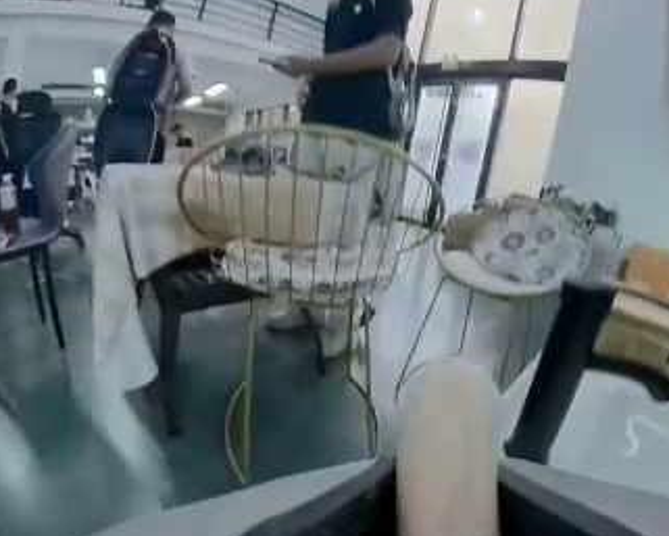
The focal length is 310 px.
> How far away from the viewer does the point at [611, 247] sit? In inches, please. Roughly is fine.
94in.
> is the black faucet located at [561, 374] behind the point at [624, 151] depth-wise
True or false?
False.
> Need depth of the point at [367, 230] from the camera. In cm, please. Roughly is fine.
99cm.
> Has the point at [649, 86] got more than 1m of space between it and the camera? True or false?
True.
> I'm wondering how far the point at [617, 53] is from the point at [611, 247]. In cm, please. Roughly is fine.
234cm.
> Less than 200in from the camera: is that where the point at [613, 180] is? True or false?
True.
